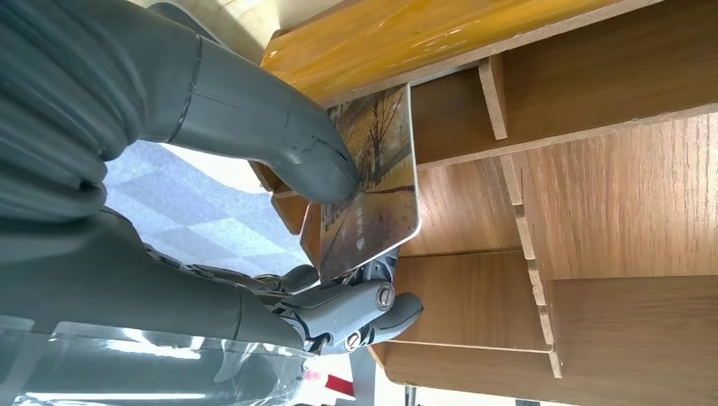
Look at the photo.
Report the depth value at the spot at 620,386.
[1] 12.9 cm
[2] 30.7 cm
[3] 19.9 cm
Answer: 3
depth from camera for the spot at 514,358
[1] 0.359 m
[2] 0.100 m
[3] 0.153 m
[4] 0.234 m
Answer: 4
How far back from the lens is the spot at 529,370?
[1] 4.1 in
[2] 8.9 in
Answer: 2
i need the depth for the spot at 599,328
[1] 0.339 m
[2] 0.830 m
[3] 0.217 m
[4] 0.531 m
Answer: 3
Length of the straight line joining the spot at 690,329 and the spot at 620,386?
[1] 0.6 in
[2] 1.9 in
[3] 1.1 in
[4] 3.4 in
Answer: 2
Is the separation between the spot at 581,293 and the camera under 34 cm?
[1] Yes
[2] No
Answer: 1
